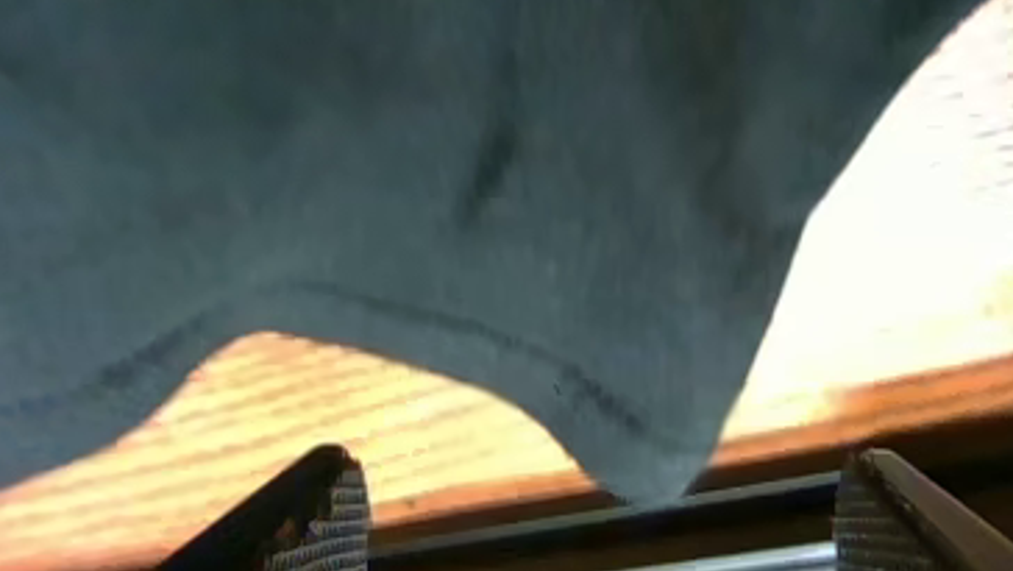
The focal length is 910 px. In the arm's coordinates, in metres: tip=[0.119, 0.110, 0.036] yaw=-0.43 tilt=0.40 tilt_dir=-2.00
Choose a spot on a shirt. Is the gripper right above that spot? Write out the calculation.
Shirt: pixel (413, 1)
Spot straight below the gripper: (599, 200)
Offset right in the picture ≈ -0.021 m
Offset up in the picture ≈ 0.031 m
Picture right, in the arm's axes = (cos(yaw), sin(yaw)) = (cos(-0.43), sin(-0.43)) = (0.909, -0.417)
Picture up, in the arm's axes = (-sin(yaw), cos(yaw)) = (0.417, 0.909)
Move = offset right × picture right + offset up × picture up = -0.021 × (0.909, -0.417) + 0.031 × (0.417, 0.909) = (-0.006, 0.037) m
Goal = tip + move = (0.119, 0.110) + (-0.006, 0.037) = (0.113, 0.147) m
Distance to move = √((-0.006)² + 0.037²) = 0.037 m
Lined up (within 0.02 m)? 0.037 ≥ 0.02, so no
